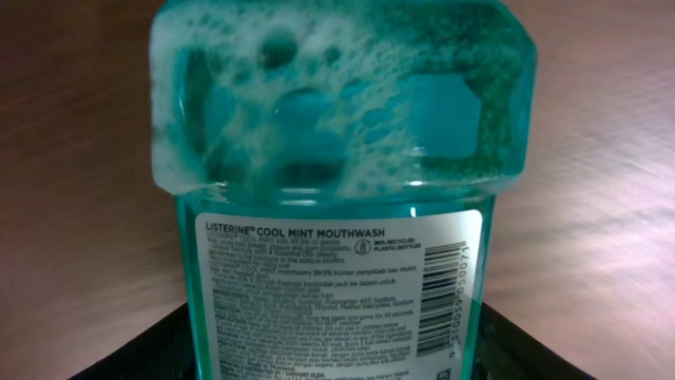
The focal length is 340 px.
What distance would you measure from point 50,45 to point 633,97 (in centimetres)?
16.1

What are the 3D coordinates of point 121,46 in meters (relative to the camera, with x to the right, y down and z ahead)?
(-0.061, -0.041, 0.097)

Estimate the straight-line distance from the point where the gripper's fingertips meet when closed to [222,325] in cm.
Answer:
3.8

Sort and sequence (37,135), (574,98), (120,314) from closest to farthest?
(574,98)
(37,135)
(120,314)

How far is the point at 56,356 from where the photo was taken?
15.7cm

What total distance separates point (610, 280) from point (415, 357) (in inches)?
3.34

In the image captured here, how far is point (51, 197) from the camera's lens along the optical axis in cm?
12.1

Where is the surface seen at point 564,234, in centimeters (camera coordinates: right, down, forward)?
(7.1, 1.4, 10.4)

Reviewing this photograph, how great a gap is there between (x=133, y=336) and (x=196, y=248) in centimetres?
11.5

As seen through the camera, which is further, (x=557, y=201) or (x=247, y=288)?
(x=557, y=201)

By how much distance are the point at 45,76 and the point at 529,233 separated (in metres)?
0.16

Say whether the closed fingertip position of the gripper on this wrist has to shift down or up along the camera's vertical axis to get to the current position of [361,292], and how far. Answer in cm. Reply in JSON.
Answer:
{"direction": "up", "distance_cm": 1.7}

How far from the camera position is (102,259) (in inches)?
5.11

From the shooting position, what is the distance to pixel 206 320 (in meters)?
0.07

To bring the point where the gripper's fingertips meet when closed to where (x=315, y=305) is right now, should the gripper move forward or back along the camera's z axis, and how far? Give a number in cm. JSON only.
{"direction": "back", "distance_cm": 3.5}

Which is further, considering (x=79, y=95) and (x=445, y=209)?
(x=79, y=95)

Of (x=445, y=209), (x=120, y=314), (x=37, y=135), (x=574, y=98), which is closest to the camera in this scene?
(x=445, y=209)

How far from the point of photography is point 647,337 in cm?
11.6

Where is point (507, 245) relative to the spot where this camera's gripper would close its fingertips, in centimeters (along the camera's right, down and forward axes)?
(5.5, -1.7, 1.3)

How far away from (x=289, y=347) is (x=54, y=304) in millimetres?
138

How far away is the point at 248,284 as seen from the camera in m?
0.06

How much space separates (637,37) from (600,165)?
3.3cm

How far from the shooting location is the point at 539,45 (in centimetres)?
8.5

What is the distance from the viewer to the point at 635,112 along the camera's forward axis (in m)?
0.09

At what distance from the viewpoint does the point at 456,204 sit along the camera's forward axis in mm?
60

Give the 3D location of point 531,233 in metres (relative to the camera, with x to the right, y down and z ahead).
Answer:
(0.061, 0.014, 0.105)
